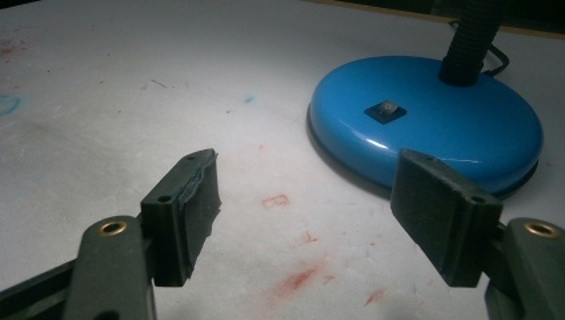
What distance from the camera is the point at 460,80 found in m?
0.192

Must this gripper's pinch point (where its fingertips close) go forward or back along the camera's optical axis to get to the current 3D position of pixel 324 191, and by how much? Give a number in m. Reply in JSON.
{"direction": "forward", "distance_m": 0.048}

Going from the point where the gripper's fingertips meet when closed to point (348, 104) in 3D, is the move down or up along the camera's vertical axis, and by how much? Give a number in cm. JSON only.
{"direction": "up", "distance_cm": 4.1}

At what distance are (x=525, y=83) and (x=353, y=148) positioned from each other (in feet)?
0.659

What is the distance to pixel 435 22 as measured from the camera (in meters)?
0.374

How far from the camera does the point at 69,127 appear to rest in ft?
0.682

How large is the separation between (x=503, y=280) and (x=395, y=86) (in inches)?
6.11

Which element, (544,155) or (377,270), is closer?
(377,270)

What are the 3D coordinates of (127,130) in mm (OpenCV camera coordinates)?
(-110, -21, 205)

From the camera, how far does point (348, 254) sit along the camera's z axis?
5.22 inches

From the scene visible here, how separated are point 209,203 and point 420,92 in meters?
0.160

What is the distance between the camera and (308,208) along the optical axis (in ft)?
0.499

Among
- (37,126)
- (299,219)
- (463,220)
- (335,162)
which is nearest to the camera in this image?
(463,220)

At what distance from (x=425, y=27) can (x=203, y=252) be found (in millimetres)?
375

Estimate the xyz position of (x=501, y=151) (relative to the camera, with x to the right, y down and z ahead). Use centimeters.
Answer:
(11.2, -0.4, 14.7)

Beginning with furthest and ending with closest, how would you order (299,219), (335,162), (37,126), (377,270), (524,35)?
1. (524,35)
2. (37,126)
3. (335,162)
4. (299,219)
5. (377,270)

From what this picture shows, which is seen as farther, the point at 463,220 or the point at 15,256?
the point at 15,256

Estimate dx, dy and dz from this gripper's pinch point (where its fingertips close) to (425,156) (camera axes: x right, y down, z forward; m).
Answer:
(0.036, -0.007, -0.022)

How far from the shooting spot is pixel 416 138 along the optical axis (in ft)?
0.506

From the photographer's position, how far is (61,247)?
13.6cm

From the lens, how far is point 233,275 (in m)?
0.126

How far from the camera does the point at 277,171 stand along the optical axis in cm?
17.3

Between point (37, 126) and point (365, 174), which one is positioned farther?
point (37, 126)

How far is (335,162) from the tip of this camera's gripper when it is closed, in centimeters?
7.0

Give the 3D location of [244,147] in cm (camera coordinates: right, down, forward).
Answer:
(-2.4, -0.8, 19.0)

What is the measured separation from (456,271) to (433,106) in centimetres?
13.1

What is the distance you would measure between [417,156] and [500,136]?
0.100m
